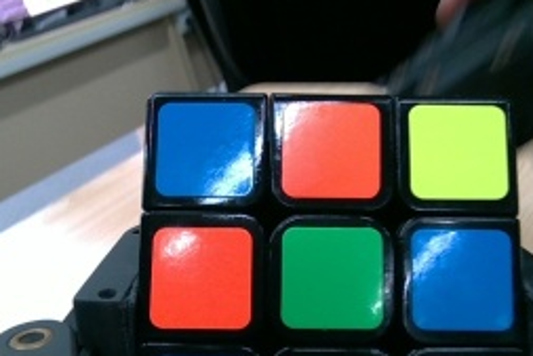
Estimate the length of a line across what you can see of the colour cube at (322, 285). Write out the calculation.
Actual size ≈ 6.0 cm
Opposite edges: (139, 284), (521, 288)
Size in the image = √((521 − 139)² + (288 − 284)²) = 382 px
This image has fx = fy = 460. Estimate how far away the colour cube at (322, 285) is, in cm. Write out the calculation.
Distance from the camera = focal length × actual size / size in the image = 460 × 6.0 / 382 = 7.2 cm
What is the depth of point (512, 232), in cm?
7.2
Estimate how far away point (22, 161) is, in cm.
150.1
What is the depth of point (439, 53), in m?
0.156
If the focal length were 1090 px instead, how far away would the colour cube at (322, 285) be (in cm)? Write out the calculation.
Distance from the camera = focal length × actual size / size in the image = 1090 × 6.0 / 382 = 17.1 cm
